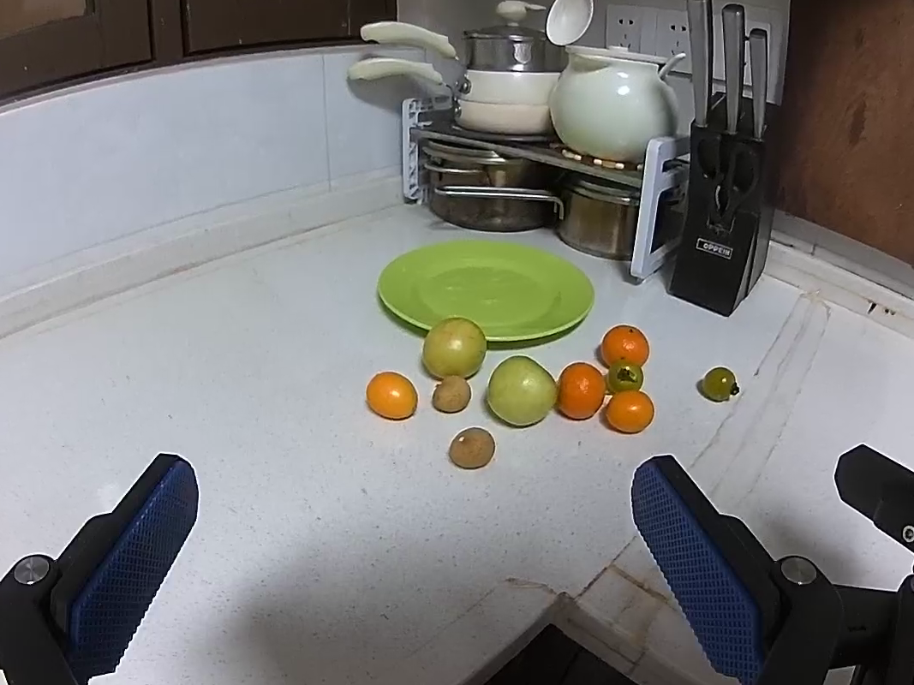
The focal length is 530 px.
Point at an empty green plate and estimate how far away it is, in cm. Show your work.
Pixel: (485, 292)
Endpoints: (377, 293), (594, 293)
Apparent size = 594 - 377 = 217 px
Actual size ≈ 22.4 cm
Distance from the camera = focal length × actual size / apparent size = 530 × 22.4 / 217 = 54.7 cm
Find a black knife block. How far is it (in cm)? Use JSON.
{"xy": [719, 241], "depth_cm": 49.9}
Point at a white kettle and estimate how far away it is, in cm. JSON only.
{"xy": [610, 116], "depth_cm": 52.6}
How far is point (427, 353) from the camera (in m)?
0.417
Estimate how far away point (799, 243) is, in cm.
57.4
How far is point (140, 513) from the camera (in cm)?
8.4
